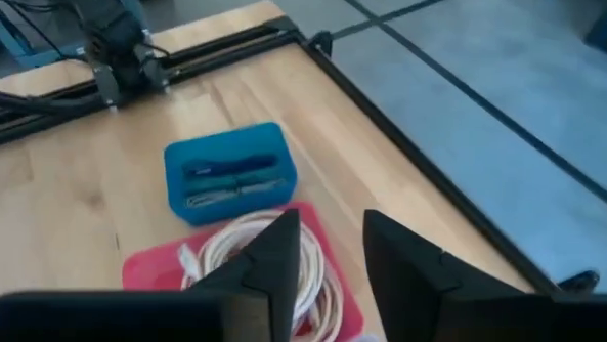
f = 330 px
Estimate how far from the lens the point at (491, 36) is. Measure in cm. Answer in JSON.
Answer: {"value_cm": 224.8}
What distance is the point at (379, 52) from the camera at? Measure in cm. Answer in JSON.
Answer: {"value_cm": 211.7}
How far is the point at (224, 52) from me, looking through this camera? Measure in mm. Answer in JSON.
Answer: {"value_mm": 729}
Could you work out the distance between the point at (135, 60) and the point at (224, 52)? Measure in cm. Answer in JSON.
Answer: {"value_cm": 18.6}
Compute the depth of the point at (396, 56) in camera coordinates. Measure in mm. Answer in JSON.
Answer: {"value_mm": 2100}
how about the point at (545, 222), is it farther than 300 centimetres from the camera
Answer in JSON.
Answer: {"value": false}
